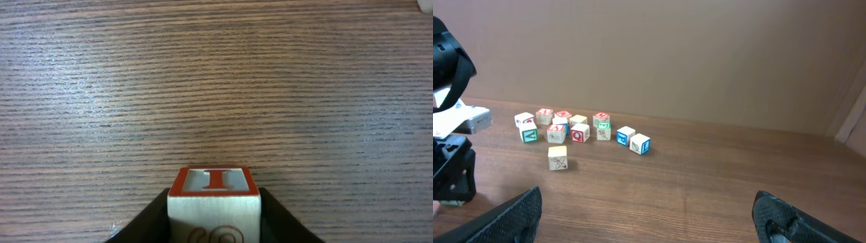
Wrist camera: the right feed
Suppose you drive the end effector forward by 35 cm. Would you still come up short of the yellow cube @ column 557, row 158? No
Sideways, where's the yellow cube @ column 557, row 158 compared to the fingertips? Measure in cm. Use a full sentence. Taken left-right from the claw, the yellow cube @ column 557, row 158 is located 15.7 cm to the left.
